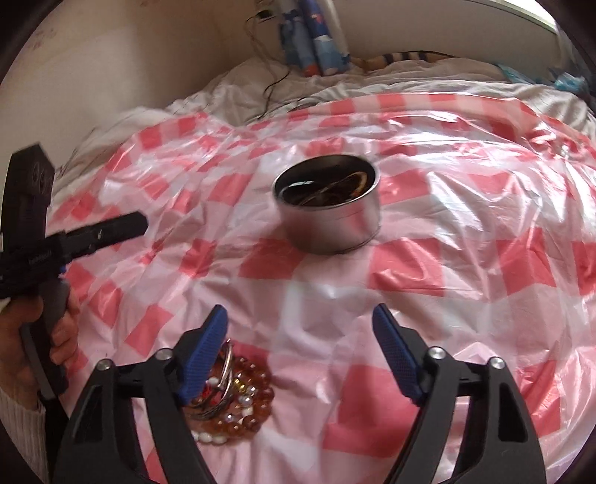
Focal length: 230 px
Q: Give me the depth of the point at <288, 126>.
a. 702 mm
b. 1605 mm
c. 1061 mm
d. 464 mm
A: d. 464 mm
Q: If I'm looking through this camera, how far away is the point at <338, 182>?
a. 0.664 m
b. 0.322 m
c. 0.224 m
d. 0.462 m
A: c. 0.224 m
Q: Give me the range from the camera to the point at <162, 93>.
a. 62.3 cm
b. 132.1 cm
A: a. 62.3 cm
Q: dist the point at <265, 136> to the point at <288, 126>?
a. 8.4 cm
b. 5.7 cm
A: b. 5.7 cm
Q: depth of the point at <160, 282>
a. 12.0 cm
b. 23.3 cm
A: b. 23.3 cm
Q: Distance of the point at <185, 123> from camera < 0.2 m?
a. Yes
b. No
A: b. No
